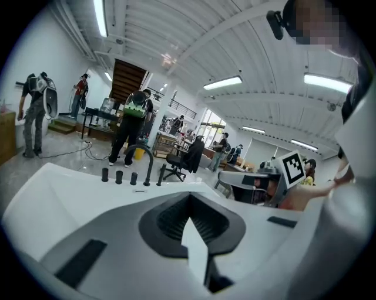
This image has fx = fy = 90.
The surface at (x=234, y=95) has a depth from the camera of 2.14 meters.
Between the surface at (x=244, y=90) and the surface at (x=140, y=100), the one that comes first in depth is the surface at (x=140, y=100).
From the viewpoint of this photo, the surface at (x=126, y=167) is 1.40 meters away.
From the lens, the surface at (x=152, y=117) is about 2.81 meters away.
